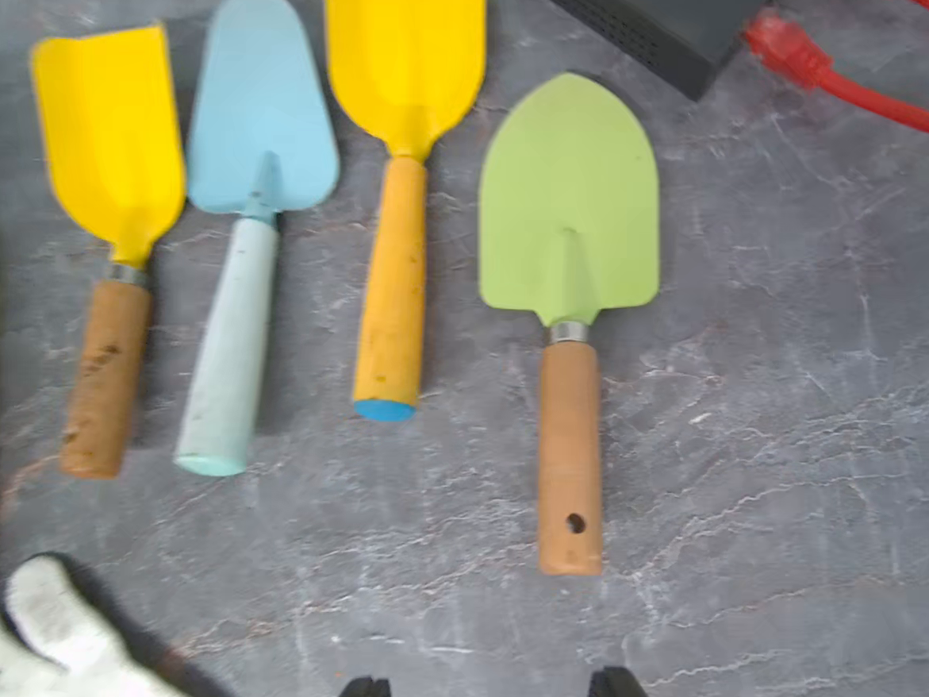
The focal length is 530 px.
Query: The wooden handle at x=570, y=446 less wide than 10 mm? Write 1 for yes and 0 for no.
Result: 0
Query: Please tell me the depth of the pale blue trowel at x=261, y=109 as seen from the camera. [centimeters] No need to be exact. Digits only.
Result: 24
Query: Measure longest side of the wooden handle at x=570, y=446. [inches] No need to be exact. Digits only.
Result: 3
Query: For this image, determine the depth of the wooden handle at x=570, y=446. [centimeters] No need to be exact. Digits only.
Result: 20
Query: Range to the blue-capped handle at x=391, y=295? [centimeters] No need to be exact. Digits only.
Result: 21
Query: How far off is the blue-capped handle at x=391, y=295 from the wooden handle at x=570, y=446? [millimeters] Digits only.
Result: 89
